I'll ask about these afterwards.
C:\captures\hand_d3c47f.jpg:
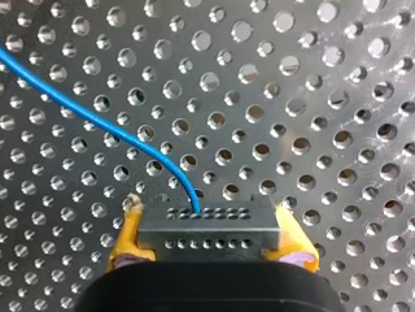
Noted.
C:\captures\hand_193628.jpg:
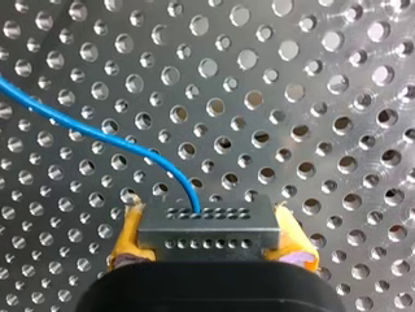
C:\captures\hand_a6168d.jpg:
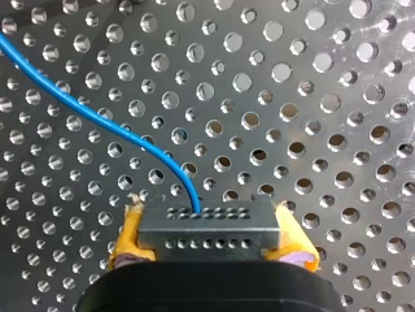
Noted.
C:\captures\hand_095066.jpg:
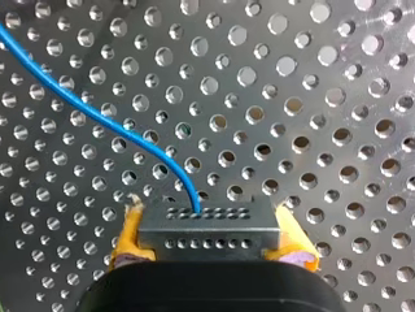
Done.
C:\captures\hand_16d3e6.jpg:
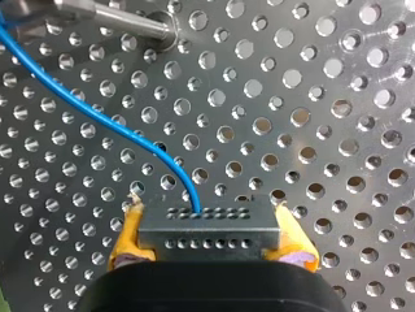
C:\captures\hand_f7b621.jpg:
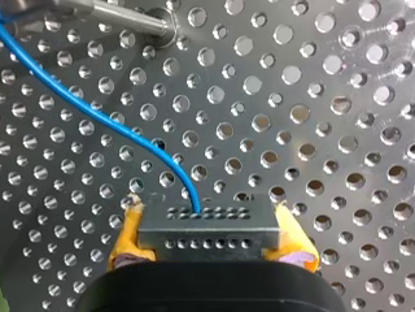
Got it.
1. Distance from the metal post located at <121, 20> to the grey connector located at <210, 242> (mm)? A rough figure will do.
About 96 mm.
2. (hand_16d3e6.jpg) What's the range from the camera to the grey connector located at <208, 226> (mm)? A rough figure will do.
I'd estimate 108 mm.
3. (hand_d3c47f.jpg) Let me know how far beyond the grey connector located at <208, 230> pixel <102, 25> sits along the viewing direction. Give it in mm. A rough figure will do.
About 93 mm further away.
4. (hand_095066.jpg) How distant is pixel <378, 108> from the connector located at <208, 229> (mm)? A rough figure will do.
It's about 126 mm.
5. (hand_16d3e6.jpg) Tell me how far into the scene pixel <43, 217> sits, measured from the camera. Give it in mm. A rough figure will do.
251 mm.
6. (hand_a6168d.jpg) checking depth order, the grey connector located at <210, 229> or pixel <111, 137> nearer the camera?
The grey connector located at <210, 229>, it seems.
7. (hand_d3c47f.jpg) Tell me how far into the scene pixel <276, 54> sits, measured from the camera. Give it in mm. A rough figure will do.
Roughly 191 mm from the viewpoint.
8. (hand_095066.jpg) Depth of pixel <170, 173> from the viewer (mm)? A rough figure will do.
223 mm or so.
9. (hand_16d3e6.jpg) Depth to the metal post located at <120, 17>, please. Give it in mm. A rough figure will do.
About 150 mm.
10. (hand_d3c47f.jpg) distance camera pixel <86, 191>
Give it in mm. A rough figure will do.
228 mm from the camera.
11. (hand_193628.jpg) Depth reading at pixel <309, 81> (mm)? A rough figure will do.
Close to 191 mm.
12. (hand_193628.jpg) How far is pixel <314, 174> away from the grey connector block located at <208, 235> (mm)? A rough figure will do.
110 mm
